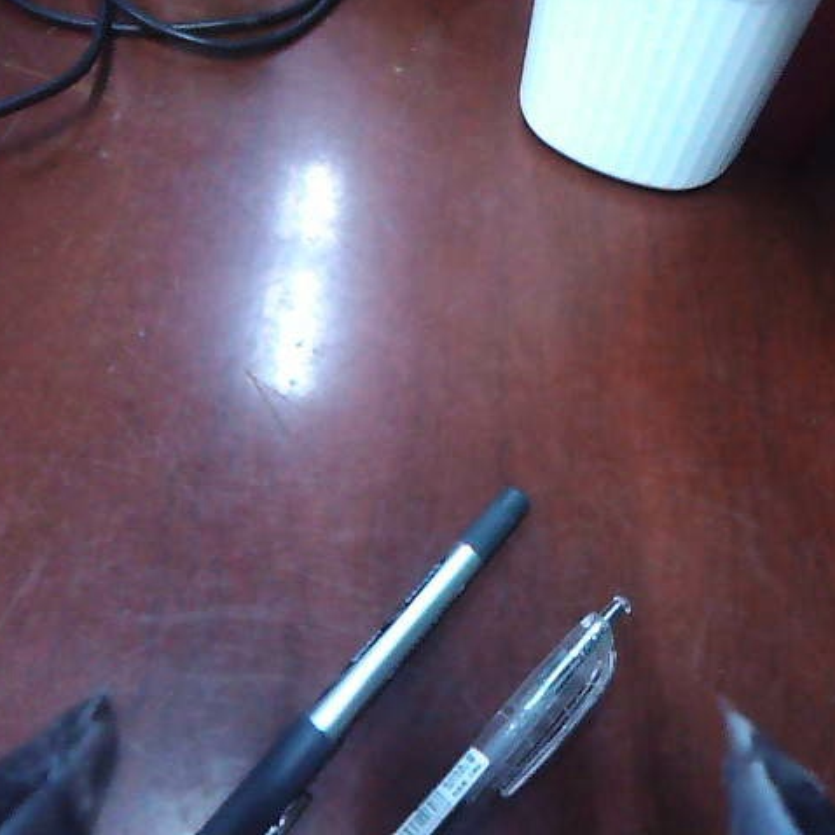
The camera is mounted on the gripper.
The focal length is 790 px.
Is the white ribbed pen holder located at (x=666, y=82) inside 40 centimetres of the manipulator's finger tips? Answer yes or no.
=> yes
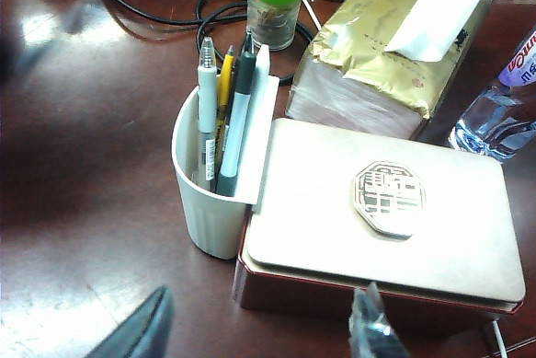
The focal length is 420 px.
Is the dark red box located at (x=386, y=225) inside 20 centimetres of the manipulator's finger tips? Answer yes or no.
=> yes
